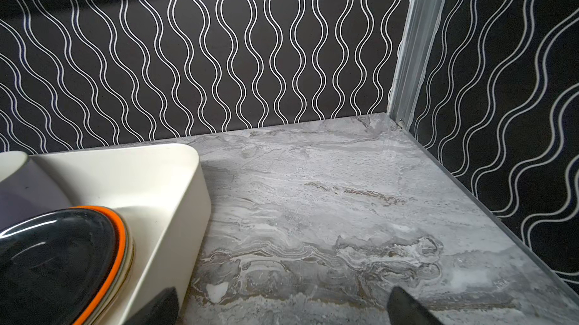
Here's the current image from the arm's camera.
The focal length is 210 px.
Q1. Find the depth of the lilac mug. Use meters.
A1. Approximately 0.237 m.

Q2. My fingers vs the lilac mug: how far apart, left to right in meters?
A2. Left by 0.272 m.

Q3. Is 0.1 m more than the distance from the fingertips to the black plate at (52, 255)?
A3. No.

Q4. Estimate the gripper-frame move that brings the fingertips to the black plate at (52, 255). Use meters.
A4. Left by 0.212 m, then down by 0.063 m, then forward by 0.087 m.

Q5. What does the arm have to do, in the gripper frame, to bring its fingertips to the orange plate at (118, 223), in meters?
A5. Left by 0.163 m, then down by 0.048 m, then forward by 0.112 m.

